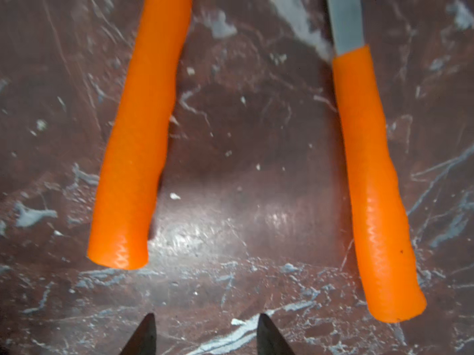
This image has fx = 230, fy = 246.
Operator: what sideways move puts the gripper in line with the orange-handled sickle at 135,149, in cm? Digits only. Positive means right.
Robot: -3.3
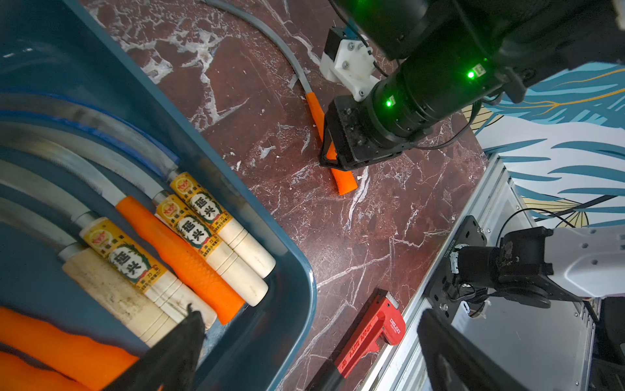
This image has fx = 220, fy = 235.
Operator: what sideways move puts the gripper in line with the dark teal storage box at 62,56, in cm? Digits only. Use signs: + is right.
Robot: -22.2
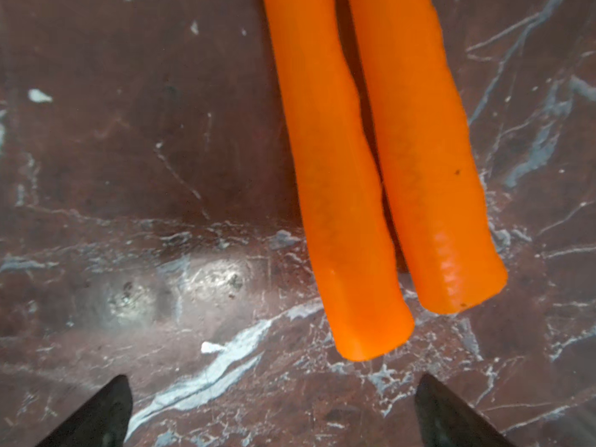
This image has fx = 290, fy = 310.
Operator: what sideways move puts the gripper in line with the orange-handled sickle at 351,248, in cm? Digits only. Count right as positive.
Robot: +2.4
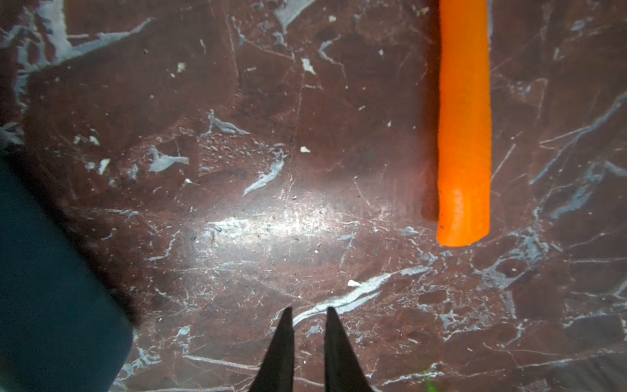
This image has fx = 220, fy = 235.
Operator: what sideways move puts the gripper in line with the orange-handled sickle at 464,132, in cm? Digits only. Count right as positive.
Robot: +7.6
